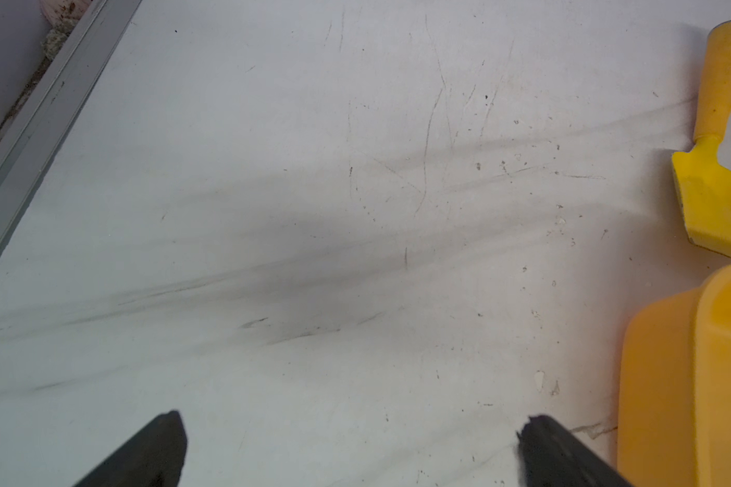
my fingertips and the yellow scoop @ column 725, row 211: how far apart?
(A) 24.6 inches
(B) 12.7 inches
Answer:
B
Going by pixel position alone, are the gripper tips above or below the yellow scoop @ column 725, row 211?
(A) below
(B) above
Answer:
A
